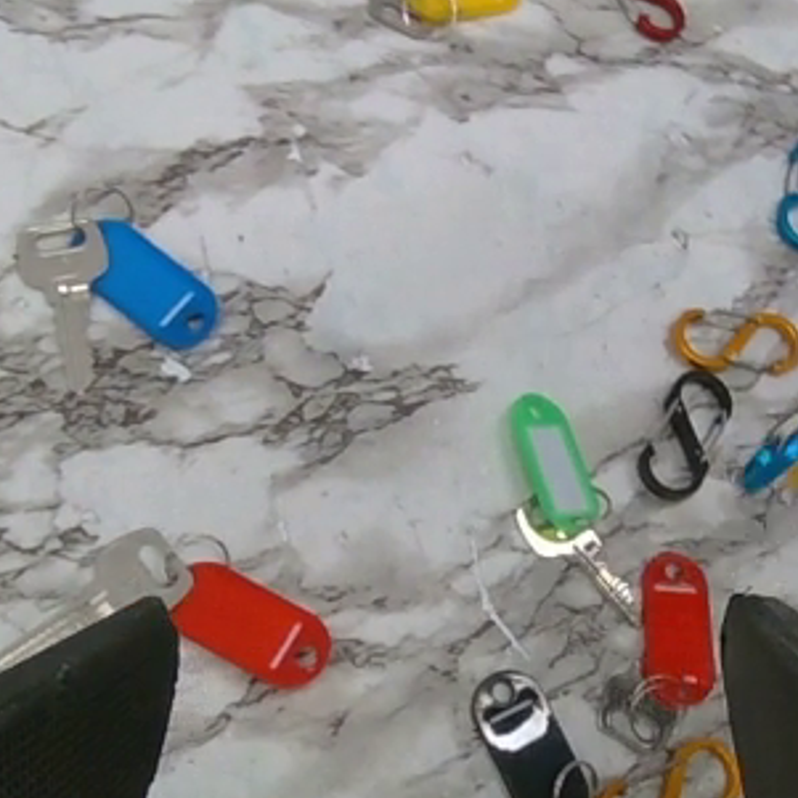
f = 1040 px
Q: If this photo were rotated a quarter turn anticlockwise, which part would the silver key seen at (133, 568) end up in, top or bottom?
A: bottom
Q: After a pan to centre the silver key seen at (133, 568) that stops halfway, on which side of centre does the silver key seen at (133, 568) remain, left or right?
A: left
